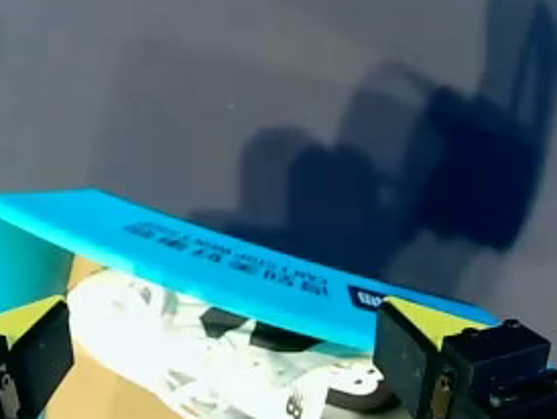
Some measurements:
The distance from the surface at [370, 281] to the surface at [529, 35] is 25.9 cm.
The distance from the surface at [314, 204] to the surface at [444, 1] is 21.0 cm.
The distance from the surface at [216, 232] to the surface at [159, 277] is 12.6 cm.
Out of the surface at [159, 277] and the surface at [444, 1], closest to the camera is the surface at [159, 277].
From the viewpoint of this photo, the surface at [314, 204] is 34.4 cm away.
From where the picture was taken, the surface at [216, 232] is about 34.0 cm away.
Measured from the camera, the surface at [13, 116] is 35.8 cm away.
